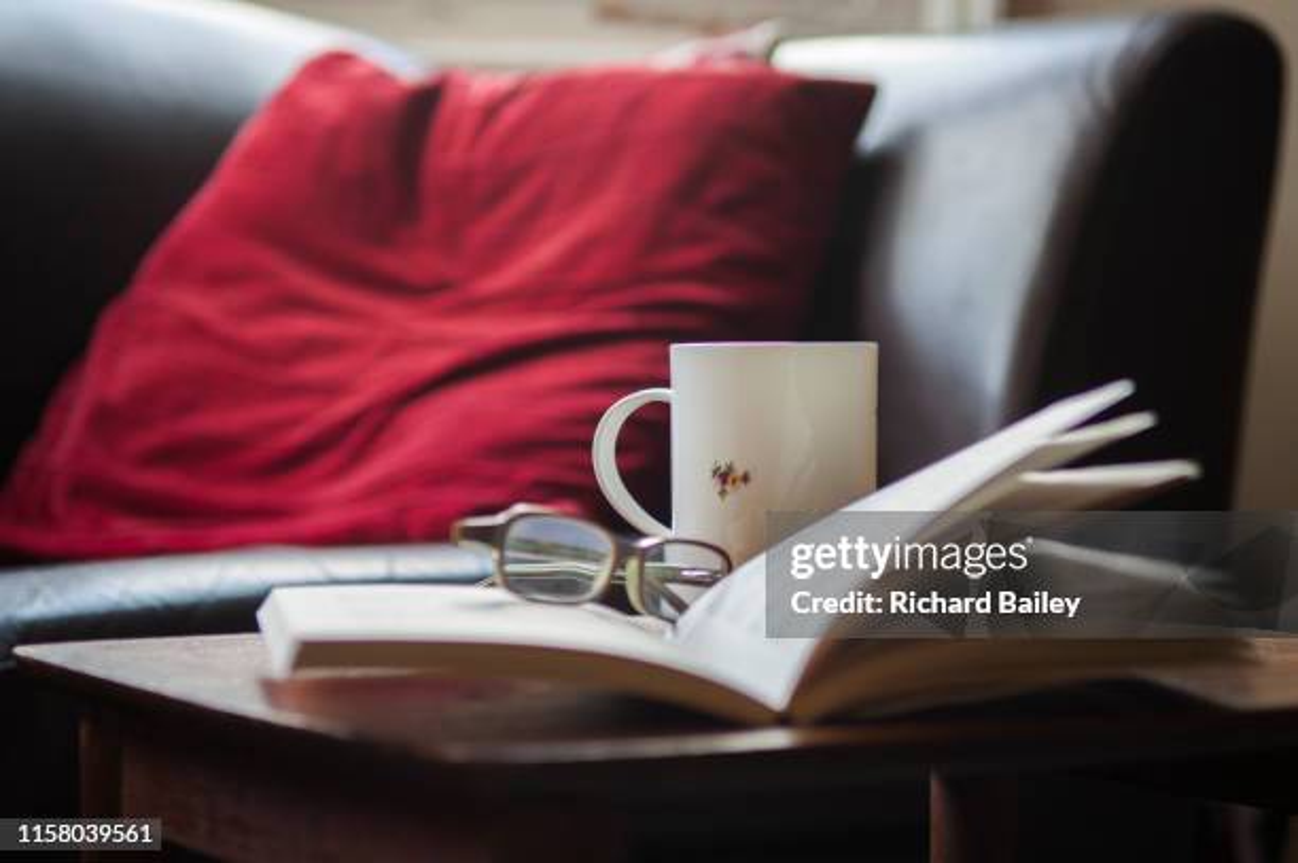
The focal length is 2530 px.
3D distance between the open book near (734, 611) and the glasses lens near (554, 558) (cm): 8
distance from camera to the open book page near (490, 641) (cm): 81
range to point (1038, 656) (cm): 86
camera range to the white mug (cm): 102
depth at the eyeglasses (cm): 93
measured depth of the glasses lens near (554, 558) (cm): 94
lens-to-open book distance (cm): 90
